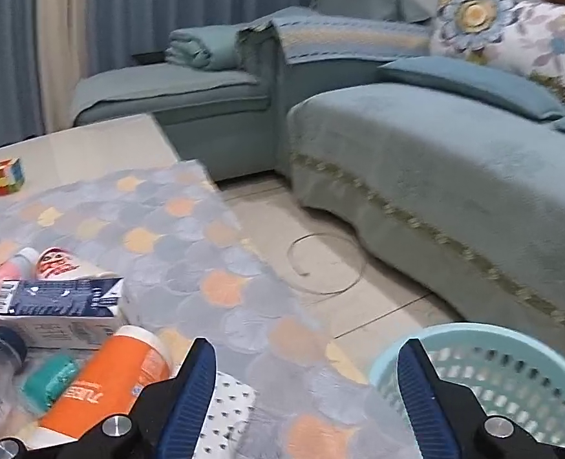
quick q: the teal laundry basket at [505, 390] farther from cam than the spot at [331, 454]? yes
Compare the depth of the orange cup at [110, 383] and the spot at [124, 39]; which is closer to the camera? the orange cup at [110, 383]
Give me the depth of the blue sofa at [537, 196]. 61.1 cm
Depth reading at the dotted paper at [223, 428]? 23.7 cm
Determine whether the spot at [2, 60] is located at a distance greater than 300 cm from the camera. no
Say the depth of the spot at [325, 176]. 122.8 cm
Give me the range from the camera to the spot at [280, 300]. 37.0 cm
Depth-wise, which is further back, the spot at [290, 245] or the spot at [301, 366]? the spot at [290, 245]
